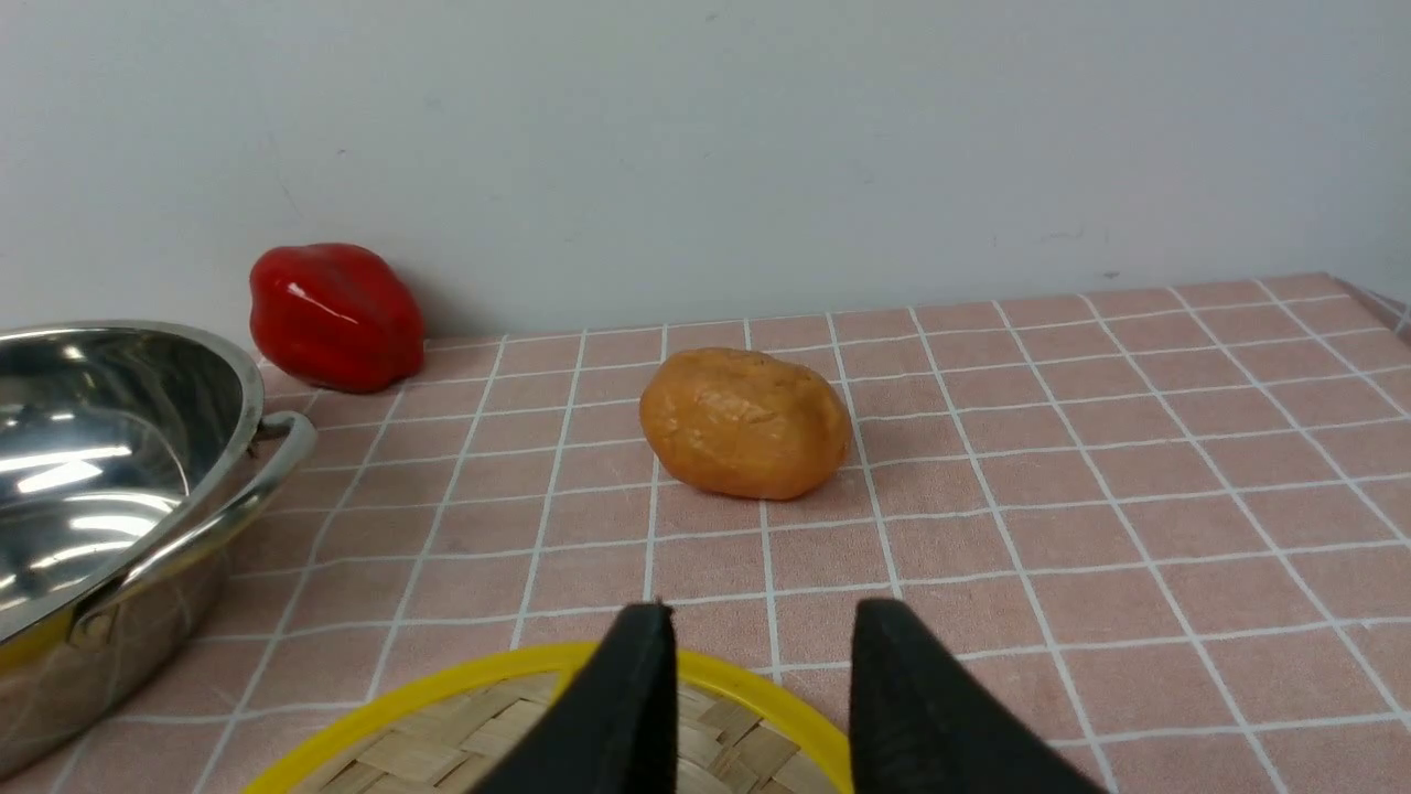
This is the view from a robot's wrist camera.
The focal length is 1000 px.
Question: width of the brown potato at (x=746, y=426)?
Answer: Roughly 5.5 cm

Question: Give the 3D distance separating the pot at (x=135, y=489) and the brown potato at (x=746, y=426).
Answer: Roughly 25.8 cm

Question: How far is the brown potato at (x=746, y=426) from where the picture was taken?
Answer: Roughly 36.7 cm

